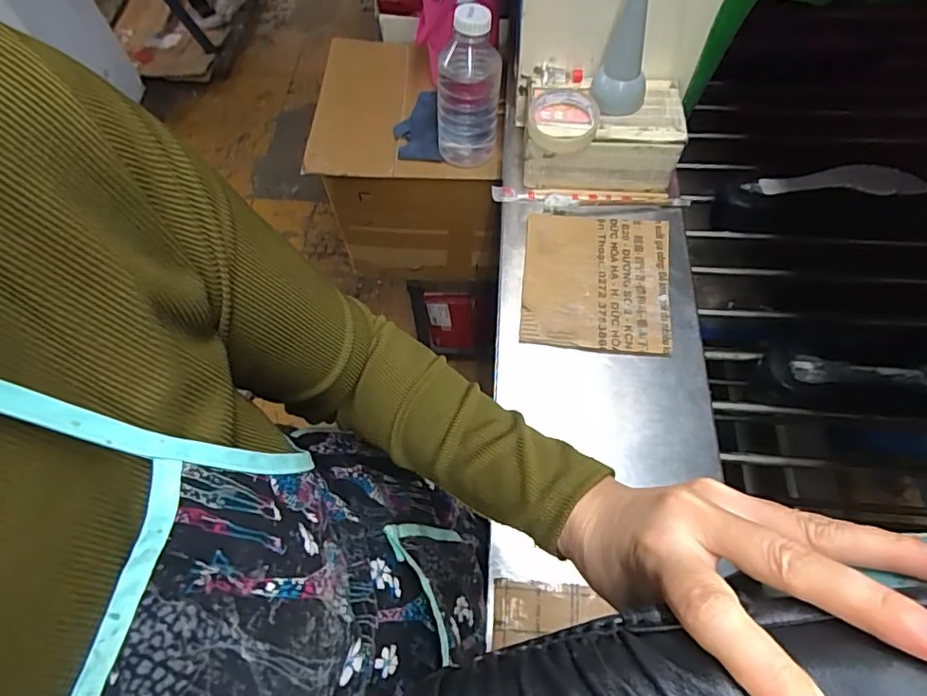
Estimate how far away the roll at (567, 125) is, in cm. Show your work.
Opposite edges: (526, 121), (599, 121)
True size ≈ 9.0 cm
Apparent size = 599 - 526 = 73 px
Focal length ≈ 550 px
Depth = focal length · true size / apparent size = 550 · 9.0 / 73 = 67.8 cm
